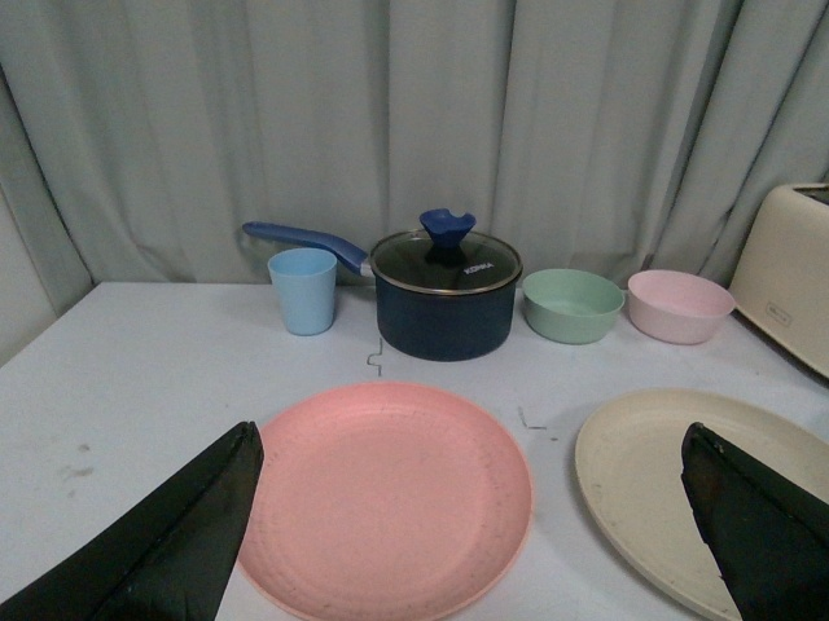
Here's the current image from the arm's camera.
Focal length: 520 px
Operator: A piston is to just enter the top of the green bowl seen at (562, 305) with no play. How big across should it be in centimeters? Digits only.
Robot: 11
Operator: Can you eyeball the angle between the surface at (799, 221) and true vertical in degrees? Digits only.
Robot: 6
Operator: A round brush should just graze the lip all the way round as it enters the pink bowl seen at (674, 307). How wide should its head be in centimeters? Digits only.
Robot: 11
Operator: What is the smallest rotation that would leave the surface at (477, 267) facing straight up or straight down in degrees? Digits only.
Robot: 9
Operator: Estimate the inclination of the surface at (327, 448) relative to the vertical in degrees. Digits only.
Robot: 89
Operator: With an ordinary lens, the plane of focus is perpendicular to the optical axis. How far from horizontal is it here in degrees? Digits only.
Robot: 61
